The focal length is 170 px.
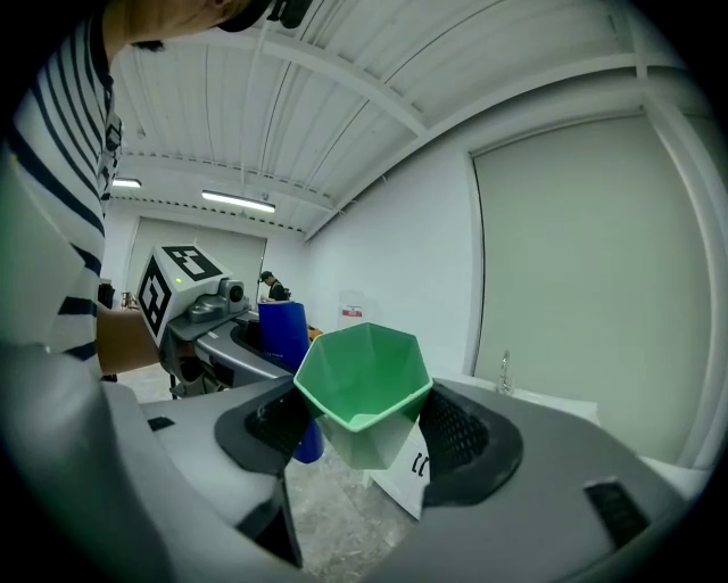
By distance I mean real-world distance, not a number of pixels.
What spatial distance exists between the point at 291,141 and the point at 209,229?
3107 mm

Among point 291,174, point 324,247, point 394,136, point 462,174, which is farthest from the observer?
point 324,247

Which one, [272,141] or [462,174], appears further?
[272,141]

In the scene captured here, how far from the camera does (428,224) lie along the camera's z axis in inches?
50.86

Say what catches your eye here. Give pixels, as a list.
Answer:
- faceted green cup (364, 386)

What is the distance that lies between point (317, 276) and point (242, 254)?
1.983 metres

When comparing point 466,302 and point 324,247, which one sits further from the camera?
point 324,247

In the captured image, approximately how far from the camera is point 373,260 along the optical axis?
1845 millimetres

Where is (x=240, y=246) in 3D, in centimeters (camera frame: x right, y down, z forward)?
(-286.0, -99.6, 341.6)

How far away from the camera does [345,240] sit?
2.503m

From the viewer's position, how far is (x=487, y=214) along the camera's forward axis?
3.389ft

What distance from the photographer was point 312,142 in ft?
5.015

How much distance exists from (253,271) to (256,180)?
7.323 ft

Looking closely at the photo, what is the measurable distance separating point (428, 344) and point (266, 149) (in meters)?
2.637

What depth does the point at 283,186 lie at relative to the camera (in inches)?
85.90

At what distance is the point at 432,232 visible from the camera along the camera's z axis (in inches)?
49.16

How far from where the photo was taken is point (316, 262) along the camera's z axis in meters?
3.480

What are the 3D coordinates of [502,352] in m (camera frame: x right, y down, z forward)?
(0.832, 0.379, 0.842)
